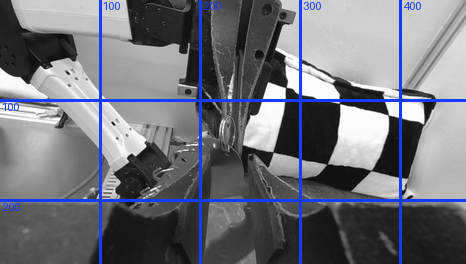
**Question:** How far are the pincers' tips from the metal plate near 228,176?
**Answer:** About 1.9 cm from the metal plate near 228,176.

